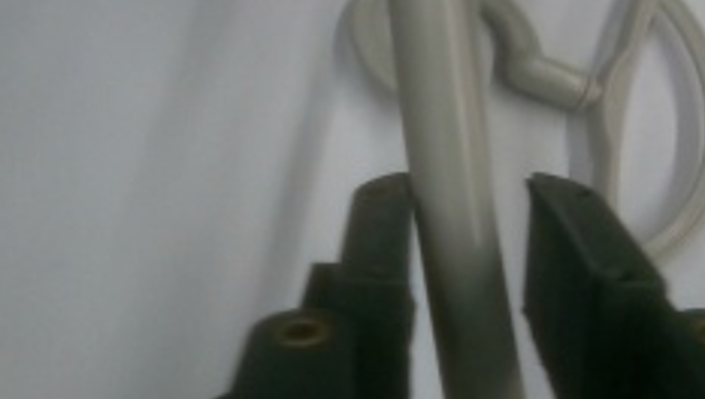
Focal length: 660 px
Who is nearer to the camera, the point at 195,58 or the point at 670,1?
the point at 195,58
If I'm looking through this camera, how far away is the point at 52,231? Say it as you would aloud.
one hundred seventy-six millimetres
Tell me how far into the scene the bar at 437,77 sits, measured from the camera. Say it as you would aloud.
ninety-eight millimetres
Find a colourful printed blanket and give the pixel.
not in frame
